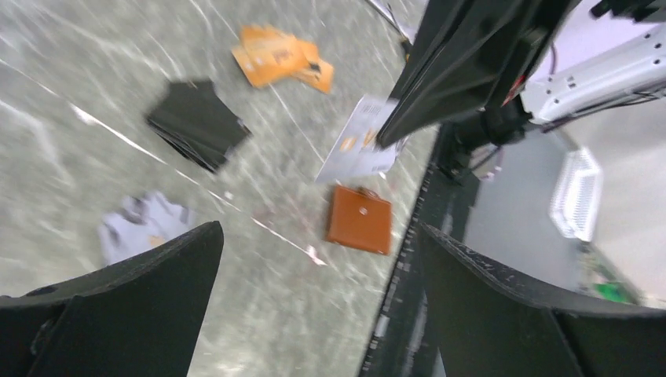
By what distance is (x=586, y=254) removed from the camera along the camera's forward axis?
825mm

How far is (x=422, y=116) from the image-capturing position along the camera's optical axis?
0.684 feet

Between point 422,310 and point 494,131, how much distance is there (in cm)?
32.1

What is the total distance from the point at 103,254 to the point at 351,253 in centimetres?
29.0

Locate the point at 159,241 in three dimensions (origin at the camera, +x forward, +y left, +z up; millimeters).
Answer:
(335, 172, -51)

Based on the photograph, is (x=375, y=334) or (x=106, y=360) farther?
(x=375, y=334)

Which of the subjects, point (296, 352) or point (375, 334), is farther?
point (375, 334)

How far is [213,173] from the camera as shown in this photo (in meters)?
0.396

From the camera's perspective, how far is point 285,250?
42.2cm

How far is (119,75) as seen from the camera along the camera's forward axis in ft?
1.206

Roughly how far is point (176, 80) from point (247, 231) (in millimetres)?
196

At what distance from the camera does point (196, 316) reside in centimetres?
12.1

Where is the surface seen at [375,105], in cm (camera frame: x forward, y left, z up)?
(17.5, -2.3, 4.4)

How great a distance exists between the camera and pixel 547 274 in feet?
2.358

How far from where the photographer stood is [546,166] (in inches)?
32.68

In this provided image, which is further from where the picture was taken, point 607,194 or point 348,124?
point 607,194

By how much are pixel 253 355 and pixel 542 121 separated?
1.772 ft

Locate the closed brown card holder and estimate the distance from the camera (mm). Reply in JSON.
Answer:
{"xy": [360, 219], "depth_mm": 475}
